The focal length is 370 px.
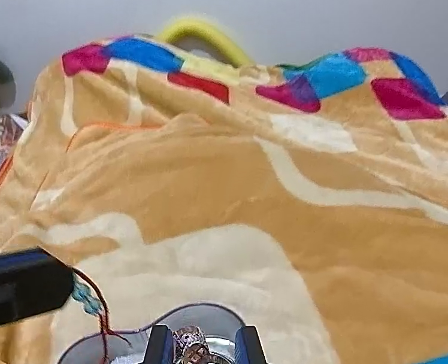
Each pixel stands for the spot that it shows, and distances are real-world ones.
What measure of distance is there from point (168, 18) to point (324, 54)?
59.8cm

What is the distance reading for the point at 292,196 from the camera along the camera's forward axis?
0.269 m

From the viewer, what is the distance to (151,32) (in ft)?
4.464

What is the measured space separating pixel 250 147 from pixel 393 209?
128mm

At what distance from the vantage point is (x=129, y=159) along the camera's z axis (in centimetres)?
32.1

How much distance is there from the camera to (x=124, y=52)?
0.621 meters

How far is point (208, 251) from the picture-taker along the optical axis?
0.244 metres

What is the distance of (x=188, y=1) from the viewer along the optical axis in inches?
50.14

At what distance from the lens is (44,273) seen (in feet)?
0.357

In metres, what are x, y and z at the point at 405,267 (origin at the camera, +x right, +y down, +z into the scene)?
(0.116, 0.049, 0.211)

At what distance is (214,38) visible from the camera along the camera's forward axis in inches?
51.59

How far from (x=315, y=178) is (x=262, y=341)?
0.144 m

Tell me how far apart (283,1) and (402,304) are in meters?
1.278

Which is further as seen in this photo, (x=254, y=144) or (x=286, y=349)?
(x=254, y=144)

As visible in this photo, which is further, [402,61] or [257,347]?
[402,61]

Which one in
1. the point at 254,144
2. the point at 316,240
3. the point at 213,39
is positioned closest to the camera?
the point at 316,240

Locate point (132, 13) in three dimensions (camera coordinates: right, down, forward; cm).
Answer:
(-34.0, -67.4, 131.8)

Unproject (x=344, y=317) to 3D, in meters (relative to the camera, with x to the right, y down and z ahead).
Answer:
(0.069, 0.073, 0.189)

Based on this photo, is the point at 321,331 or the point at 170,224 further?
the point at 170,224

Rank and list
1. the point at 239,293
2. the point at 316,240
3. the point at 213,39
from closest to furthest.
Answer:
the point at 239,293, the point at 316,240, the point at 213,39

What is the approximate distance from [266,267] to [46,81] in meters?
0.573

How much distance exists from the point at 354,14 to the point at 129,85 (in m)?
1.019

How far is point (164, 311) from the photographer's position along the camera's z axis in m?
0.214
